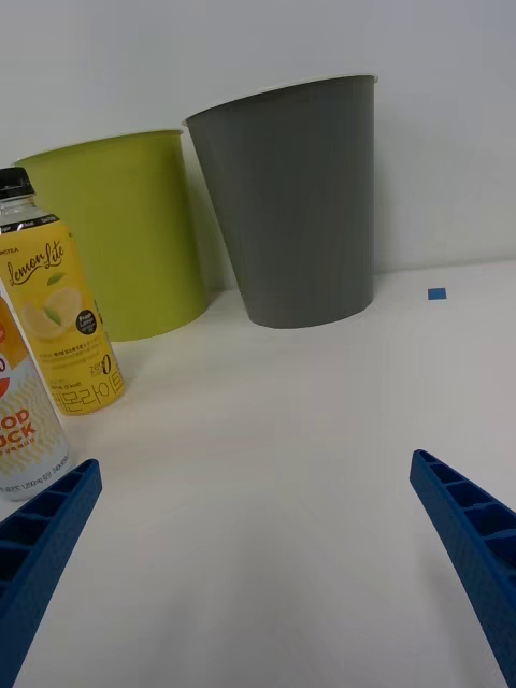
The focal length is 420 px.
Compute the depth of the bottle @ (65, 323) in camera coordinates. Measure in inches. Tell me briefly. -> Roughly 13.5 inches from the viewpoint.
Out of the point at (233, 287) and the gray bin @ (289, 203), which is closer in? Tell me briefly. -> Should be the gray bin @ (289, 203).
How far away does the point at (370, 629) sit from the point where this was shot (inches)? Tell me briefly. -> 6.5 inches, roughly.
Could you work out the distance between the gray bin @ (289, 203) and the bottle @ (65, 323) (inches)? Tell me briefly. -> Close to 9.1 inches.
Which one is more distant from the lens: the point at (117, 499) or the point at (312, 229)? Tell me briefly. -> That would be the point at (312, 229).
